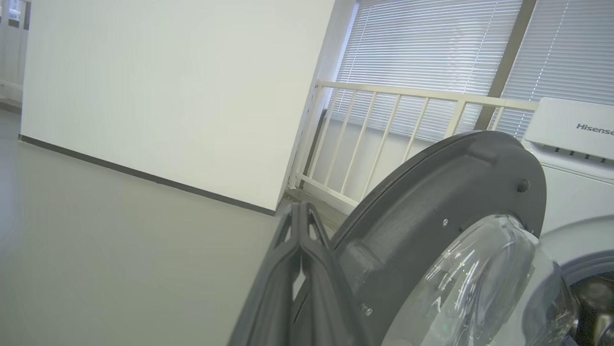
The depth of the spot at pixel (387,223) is 18.2 centimeters.
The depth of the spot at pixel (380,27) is 175.4 centimeters.
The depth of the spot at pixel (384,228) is 18.1 centimeters.
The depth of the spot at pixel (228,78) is 154.3 centimeters.
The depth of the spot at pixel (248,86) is 156.0 centimeters.
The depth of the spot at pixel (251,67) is 155.2 centimeters.
